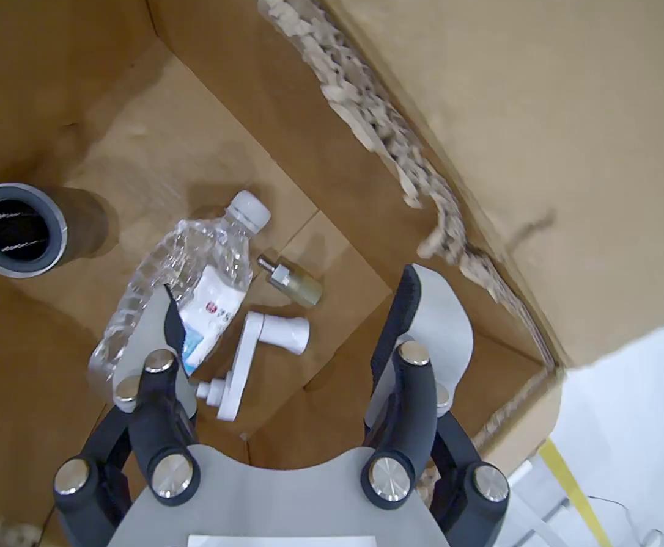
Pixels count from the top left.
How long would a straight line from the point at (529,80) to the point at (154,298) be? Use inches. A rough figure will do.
6 inches.

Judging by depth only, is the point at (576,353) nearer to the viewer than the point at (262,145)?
Yes.

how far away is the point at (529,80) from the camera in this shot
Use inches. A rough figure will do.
4 inches.

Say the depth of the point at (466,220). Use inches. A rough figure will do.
5 inches.

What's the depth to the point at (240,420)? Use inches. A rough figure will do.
11 inches.

